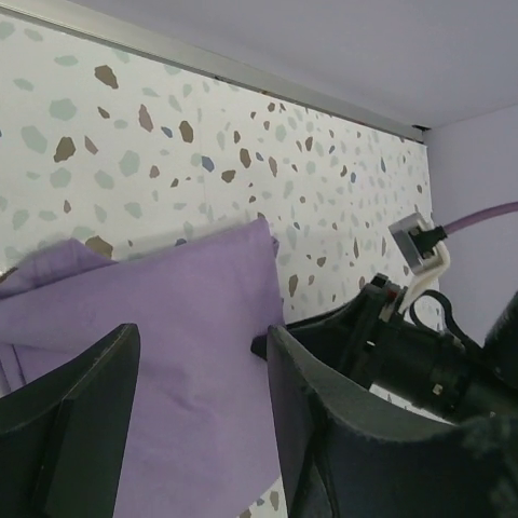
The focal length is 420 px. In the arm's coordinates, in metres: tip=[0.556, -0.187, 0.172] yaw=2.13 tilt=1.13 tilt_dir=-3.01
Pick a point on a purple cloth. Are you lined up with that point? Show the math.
Purple cloth: at (200, 452)
Spot straight below the gripper: (57, 324)
Gap right in the image ≈ 0.115 m
Gap up in the image ≈ -0.098 m
Image right, in the arm's axes = (cos(yaw), sin(yaw)) = (cos(2.13), sin(2.13)) = (-0.531, 0.848)
Image up, in the arm's axes = (-sin(yaw), cos(yaw)) = (-0.848, -0.531)
Move = gap right × image right + gap up × image up = 0.115 × (-0.531, 0.848) + (-0.098) × (-0.848, -0.531) = (0.022, 0.150) m
New position = tip + move = (0.556, -0.187) + (0.022, 0.150) = (0.578, -0.037) m
Distance to move = √(0.022² + 0.150²) = 0.152 m
Lined up (within 0.02 m)? 0.152 ≥ 0.02, so no
